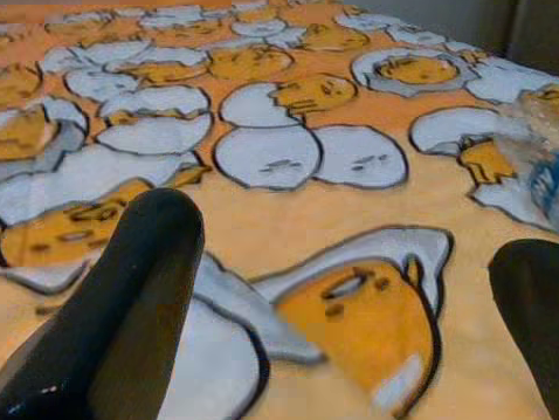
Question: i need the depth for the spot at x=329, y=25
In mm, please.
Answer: About 923mm.

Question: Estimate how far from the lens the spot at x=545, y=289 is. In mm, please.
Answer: The depth is 83mm.

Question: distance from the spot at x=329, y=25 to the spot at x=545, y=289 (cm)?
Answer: 92.0cm

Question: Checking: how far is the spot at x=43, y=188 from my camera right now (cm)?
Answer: 45.2cm, roughly.

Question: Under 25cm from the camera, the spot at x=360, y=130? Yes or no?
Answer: no

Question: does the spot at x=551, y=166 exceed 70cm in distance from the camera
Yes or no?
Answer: no

